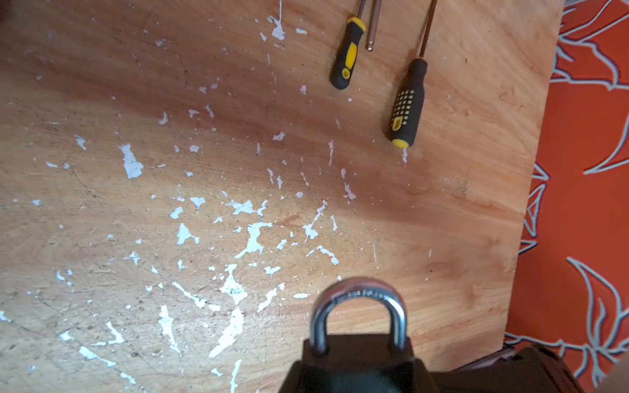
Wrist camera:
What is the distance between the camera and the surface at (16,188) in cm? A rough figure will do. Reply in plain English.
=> It's roughly 18 centimeters from the lens.
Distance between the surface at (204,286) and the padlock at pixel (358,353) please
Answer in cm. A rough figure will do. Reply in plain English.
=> About 19 centimeters.
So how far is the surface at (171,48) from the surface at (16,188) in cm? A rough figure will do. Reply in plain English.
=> 11 centimeters
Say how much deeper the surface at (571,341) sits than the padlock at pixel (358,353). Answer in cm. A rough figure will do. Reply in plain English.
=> 41 centimeters behind.
